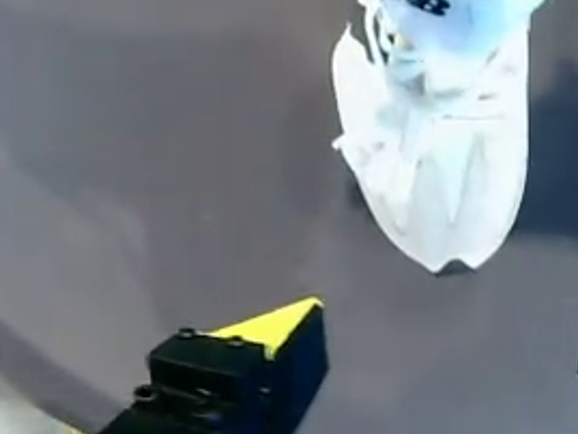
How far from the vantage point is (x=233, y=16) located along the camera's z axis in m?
0.281

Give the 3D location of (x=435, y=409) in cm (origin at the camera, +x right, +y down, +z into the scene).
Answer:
(10.0, 15.3, 31.8)

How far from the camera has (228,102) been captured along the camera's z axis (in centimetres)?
29.6

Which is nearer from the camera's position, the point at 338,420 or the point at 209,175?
the point at 209,175

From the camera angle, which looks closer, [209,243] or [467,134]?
[467,134]

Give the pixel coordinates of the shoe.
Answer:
(430, 76)

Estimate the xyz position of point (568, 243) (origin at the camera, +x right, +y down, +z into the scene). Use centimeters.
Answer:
(18.2, 2.3, 25.9)

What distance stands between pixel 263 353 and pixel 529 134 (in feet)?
0.767

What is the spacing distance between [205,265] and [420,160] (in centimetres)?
19.3

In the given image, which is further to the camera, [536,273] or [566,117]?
[536,273]

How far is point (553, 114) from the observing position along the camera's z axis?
241 mm

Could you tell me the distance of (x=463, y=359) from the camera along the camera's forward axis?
300 mm

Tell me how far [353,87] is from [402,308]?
15.8 cm

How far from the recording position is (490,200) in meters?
0.203

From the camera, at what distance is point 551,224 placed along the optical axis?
0.259m

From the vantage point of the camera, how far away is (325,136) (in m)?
0.284

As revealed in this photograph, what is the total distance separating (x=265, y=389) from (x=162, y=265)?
0.271 meters

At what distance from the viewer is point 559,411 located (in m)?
0.294
